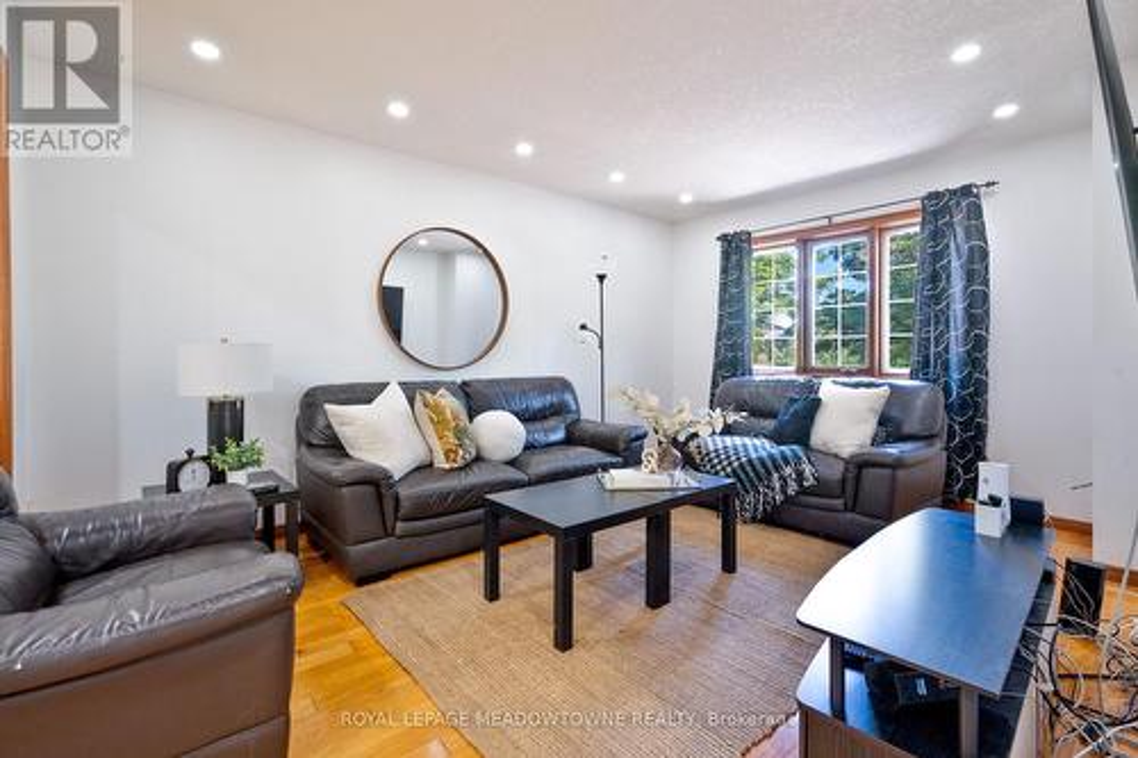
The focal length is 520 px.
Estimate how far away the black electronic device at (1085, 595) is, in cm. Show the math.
Edge pixels: (1087, 560), (1077, 634)
True size ≈ 28.9 cm
Size in the image = sqrt((1087 - 1077)^2 + (634 - 560)^2) = 75 px
Depth = focal length * true size / size in the image = 520 * 28.9 / 75 = 200.4 cm
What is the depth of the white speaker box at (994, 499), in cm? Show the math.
Edge pixels: (992, 461), (992, 537)
True size ≈ 28.7 cm
Size in the image = 537 - 461 = 76 px
Depth = focal length * true size / size in the image = 520 * 28.7 / 76 = 196.4 cm
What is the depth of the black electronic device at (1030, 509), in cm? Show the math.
Edge pixels: (1010, 512), (1046, 512)
True size ≈ 14.4 cm
Size in the image = 1046 - 1010 = 36 px
Depth = focal length * true size / size in the image = 520 * 14.4 / 36 = 208.0 cm
